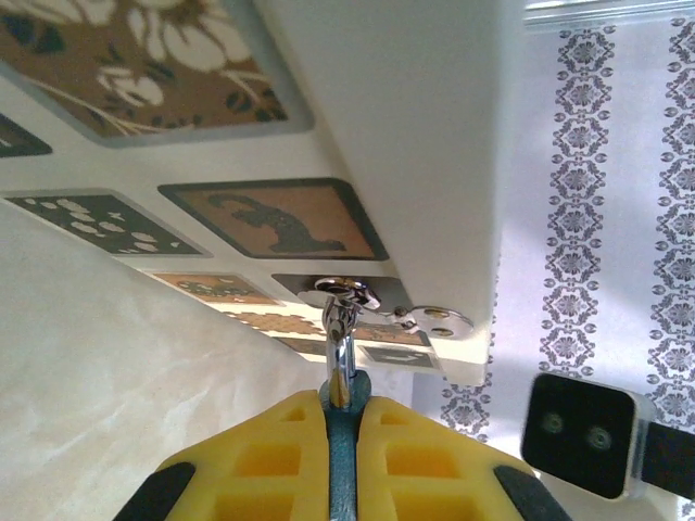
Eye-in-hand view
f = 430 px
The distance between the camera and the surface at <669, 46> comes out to 57 cm.
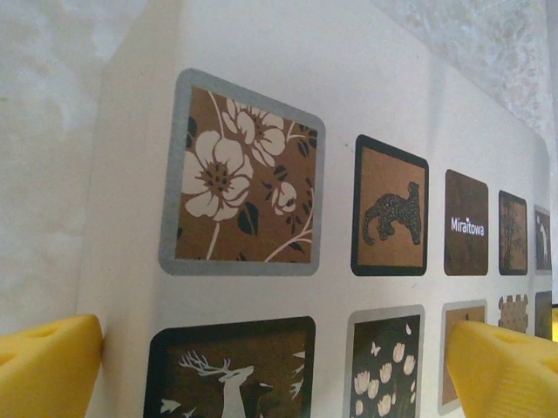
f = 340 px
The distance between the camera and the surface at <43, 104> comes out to 12 cm.
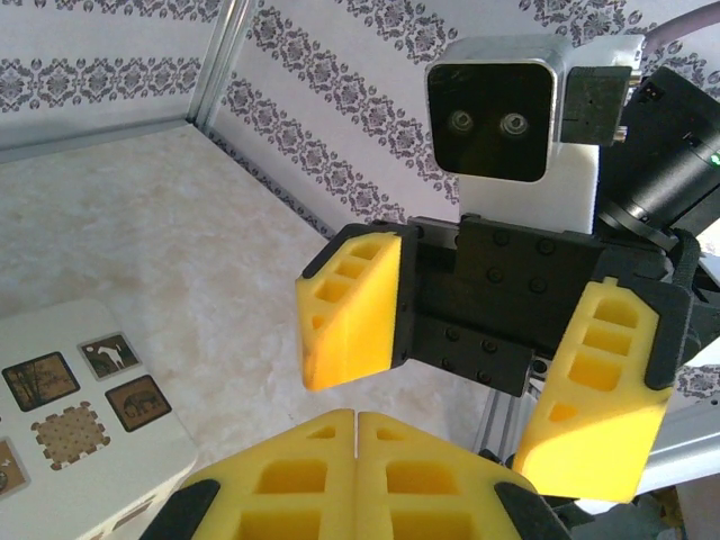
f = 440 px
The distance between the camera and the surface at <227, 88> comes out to 82 cm.
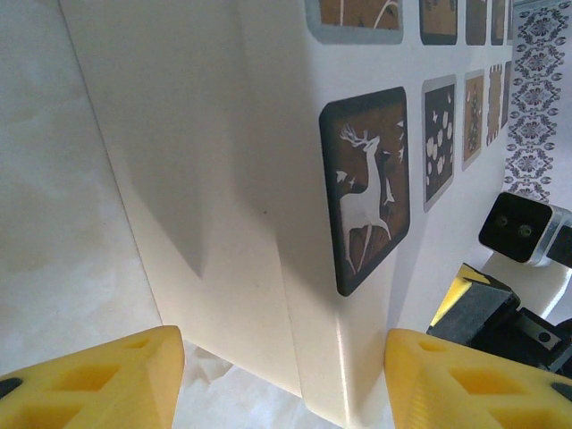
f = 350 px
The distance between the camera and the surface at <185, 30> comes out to 7 cm.
